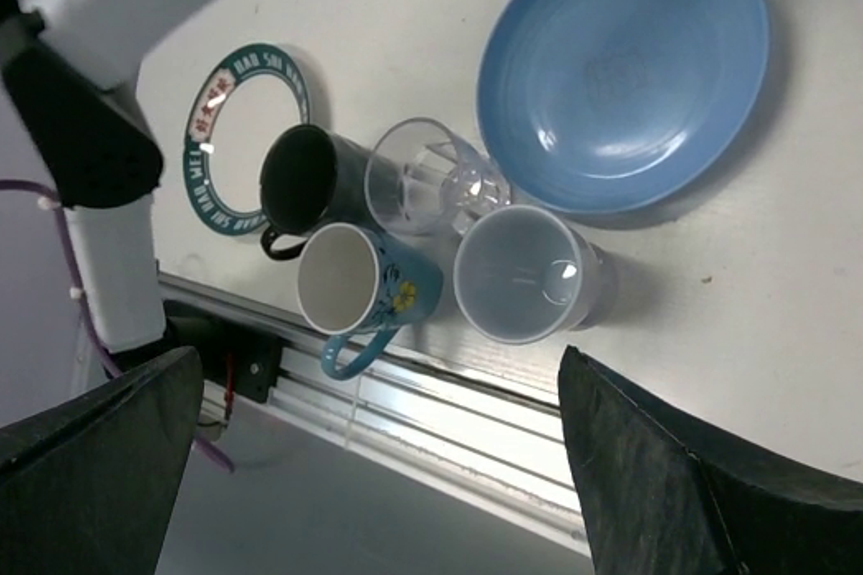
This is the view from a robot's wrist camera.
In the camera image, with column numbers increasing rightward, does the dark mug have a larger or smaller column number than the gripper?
Smaller.
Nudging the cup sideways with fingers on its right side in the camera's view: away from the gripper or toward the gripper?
Away from the gripper.
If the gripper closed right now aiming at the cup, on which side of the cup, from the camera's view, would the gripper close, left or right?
Right.
